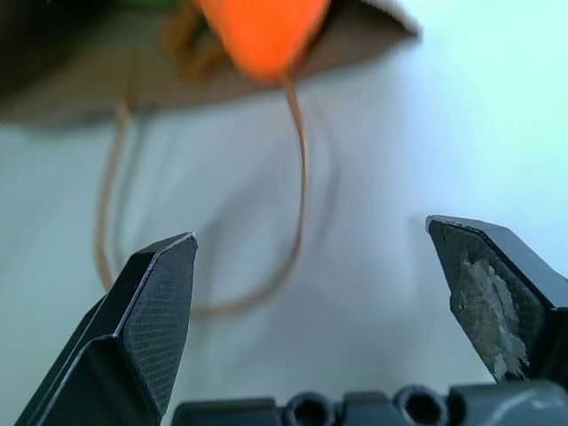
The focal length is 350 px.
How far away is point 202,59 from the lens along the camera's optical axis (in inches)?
6.10

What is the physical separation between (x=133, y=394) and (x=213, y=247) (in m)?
0.064

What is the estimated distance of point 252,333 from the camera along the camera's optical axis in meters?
0.108

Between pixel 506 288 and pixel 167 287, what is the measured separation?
72 mm

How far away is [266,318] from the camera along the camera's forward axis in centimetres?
11.0

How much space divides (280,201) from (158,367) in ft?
0.234

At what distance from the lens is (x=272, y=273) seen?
0.116 meters

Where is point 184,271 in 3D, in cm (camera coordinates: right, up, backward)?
(-2.6, -1.6, -9.5)

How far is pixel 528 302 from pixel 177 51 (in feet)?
0.530

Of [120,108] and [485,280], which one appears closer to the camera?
[485,280]

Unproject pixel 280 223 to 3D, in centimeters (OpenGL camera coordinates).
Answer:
(0.0, -0.4, -12.4)

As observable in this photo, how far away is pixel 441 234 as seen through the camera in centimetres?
9.6

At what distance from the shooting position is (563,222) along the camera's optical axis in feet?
0.367

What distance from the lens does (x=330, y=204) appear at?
0.124 metres

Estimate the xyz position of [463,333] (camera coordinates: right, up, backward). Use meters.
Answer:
(0.051, -0.033, -0.096)

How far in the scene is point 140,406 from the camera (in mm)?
65

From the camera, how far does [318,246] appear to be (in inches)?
4.65

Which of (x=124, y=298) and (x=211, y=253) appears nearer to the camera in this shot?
(x=124, y=298)

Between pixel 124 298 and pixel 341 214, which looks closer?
pixel 124 298

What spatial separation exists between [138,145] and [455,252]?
0.418 feet

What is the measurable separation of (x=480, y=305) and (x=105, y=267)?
11.9cm
